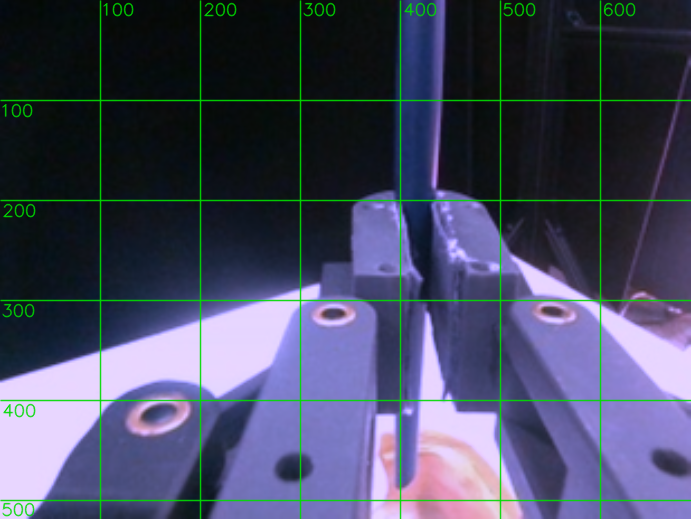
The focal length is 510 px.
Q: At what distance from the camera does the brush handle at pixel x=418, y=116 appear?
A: 9.8 cm.
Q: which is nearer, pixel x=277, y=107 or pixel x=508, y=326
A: Pixel x=508, y=326.
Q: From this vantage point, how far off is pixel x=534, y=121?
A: 131.7 cm.
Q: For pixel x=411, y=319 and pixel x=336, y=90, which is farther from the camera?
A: Pixel x=336, y=90.
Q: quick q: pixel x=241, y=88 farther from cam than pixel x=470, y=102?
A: No.
